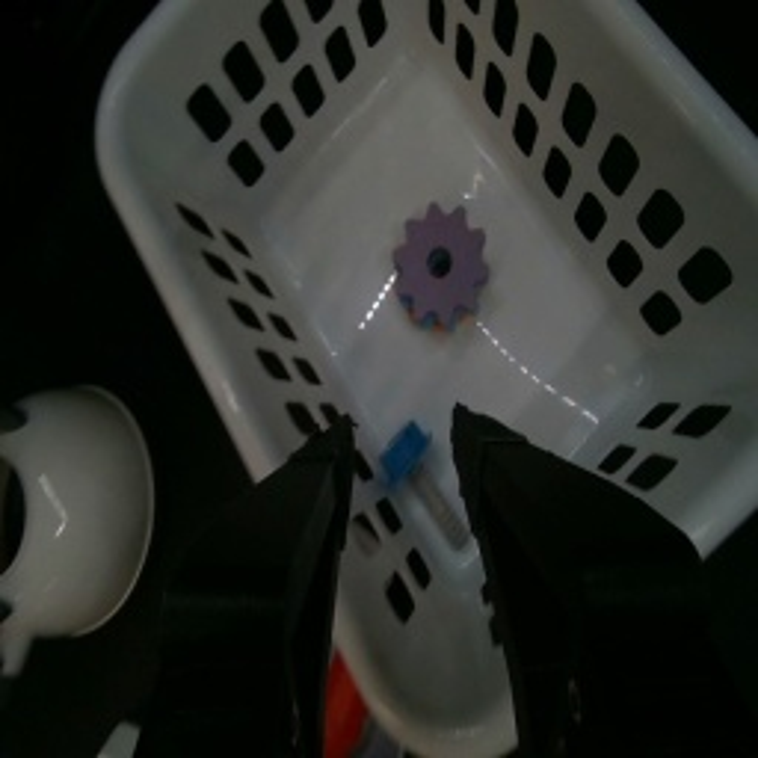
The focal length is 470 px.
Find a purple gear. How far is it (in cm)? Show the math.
Position in the image: (439, 267)
Opposite edges: (398, 266), (487, 266)
Apparent size = 487 - 398 = 89 px
Actual size ≈ 5.3 cm
Depth = focal length * actual size / apparent size = 470 * 5.3 / 89 = 28.0 cm
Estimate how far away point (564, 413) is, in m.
0.265
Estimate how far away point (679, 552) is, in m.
0.073
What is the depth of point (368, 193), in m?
0.309
